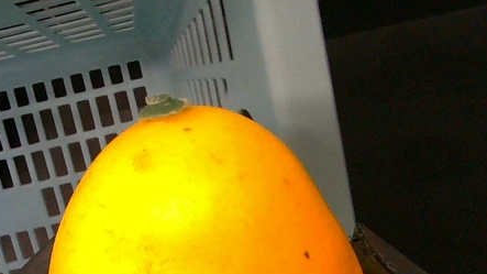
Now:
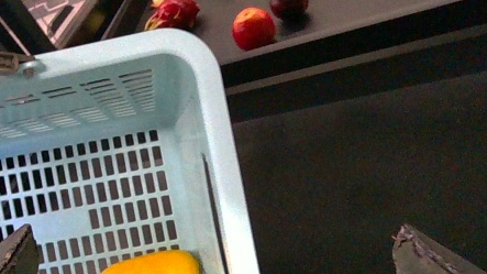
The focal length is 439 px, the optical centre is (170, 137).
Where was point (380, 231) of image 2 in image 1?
[451, 205]
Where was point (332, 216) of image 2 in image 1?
[380, 182]
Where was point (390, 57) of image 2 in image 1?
out of view
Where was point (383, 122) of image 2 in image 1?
[443, 54]
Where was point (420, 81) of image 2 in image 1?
out of view
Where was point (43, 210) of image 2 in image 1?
out of view
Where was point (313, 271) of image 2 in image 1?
hidden
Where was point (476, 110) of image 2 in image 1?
out of view
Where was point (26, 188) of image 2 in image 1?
out of view
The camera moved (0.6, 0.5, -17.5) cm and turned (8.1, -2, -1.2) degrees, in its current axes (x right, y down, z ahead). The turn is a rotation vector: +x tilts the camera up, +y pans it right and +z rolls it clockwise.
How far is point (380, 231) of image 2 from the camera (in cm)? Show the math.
Match in image 1: (451, 205)
Lens distortion: small
Without the rotation = (451, 205) rotated by (-8.1, 2, 1.2) degrees = (481, 279)
Disparity in x = 481 - 380 = 101 px
Pixels from centre = 481 - 170 = 311 px
Depth = (focal length * move right - pixels from centre * move ahead) / disparity = (439 * 0.6 - 311 * (-17.5)) / 101 = (263.4 - (-5442.5)) / 101 = 5705.9 / 101 = 56.5 cm
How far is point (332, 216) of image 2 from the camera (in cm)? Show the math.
Match in image 1: (380, 182)
Lens distortion: small
Without the rotation = (380, 182) rotated by (-8.1, 2, 1.2) degrees = (403, 252)
Disparity in x = 403 - 332 = 71 px
Pixels from centre = 403 - 170 = 233 px
Depth = (focal length * move right - pixels from centre * move ahead) / disparity = (439 * 0.6 - 233 * (-17.5)) / 71 = (263.4 - (-4077.5)) / 71 = 4340.9 / 71 = 61.1 cm
